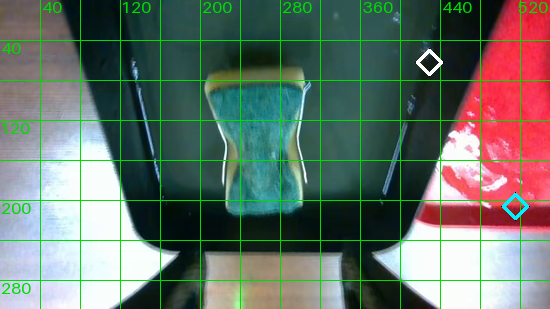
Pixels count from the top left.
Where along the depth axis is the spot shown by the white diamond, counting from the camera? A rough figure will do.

16 centimetres

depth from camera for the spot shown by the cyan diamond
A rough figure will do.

23 centimetres

